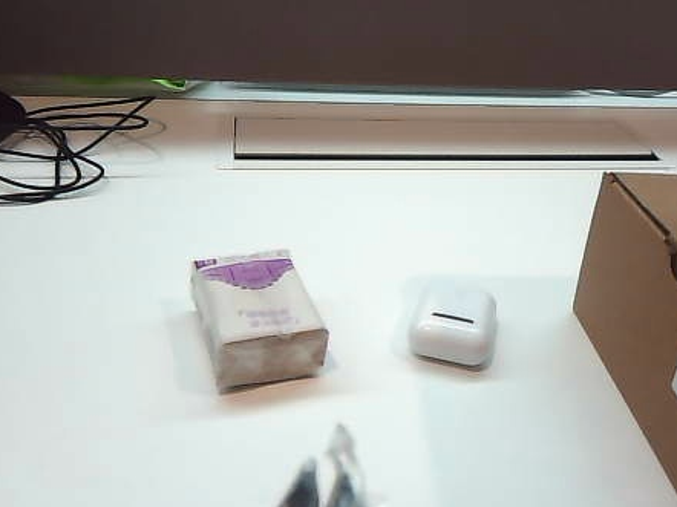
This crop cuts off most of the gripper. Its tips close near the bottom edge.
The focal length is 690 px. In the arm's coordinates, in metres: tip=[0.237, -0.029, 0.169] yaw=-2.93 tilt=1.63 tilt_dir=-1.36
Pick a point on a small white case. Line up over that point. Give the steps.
Small white case: at (454, 325)
Where the gripper would land: below the image
Gap right in the image ≈ 0.045 m
Gap up in the image ≈ 0.219 m
Image right, in the arm's axes = (cos(yaw), sin(yaw)) = (cos(-2.93), sin(-2.93)) = (-0.978, -0.210)
Image up, in the arm's axes = (-sin(yaw), cos(yaw)) = (0.210, -0.978)
Move = gap right · image right + gap up · image up = 0.045 · (-0.978, -0.210) + 0.219 · (0.210, -0.978) = (0.002, -0.224) m
New position = tip + move = (0.237, -0.029) + (0.002, -0.224) = (0.239, -0.253) m
Distance to move = √(0.002² + (-0.224)²) = 0.224 m
Lined up before the move (within 0.02 m)? 0.224 ≥ 0.02, so no
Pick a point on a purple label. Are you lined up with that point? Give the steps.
Purple label: at (250, 273)
Where the gripper would land: below the image
Gap right in the image ≈ -0.059 m
Gap up in the image ≈ 0.243 m
Image right, in the arm's axes = (cos(yaw), sin(yaw)) = (cos(-2.93), sin(-2.93)) = (-0.978, -0.210)
Image up, in the arm's axes = (-sin(yaw), cos(yaw)) = (0.210, -0.978)
Move = gap right · image right + gap up · image up = -0.059 · (-0.978, -0.210) + 0.243 · (0.210, -0.978) = (0.109, -0.225) m
New position = tip + move = (0.237, -0.029) + (0.109, -0.225) = (0.346, -0.254) m
Distance to move = √(0.109² + (-0.225)²) = 0.250 m
Lined up (within 0.02 m)? 0.250 ≥ 0.02, so no
